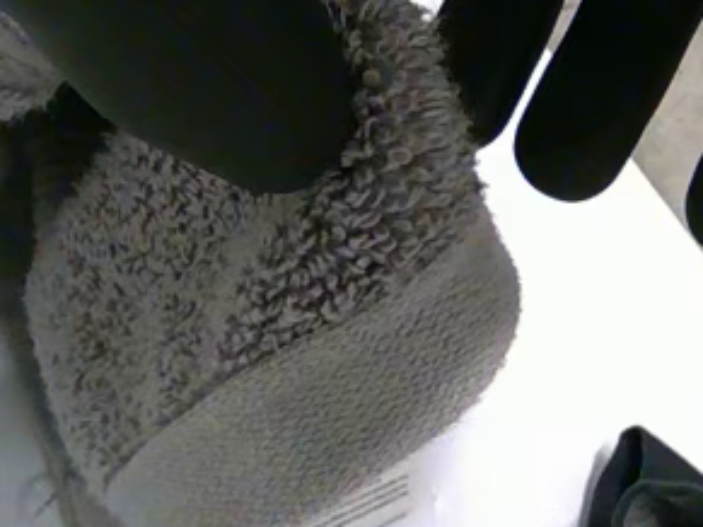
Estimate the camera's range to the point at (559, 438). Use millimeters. Its depth is about 353 millimeters.
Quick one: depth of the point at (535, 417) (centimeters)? 35.0 centimeters or so.
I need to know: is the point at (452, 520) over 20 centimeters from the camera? yes
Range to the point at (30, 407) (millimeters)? Somewhere near 222 millimeters.
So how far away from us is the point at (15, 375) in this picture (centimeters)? Around 22.4 centimeters.
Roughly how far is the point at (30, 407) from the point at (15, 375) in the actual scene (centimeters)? About 0.8 centimeters.
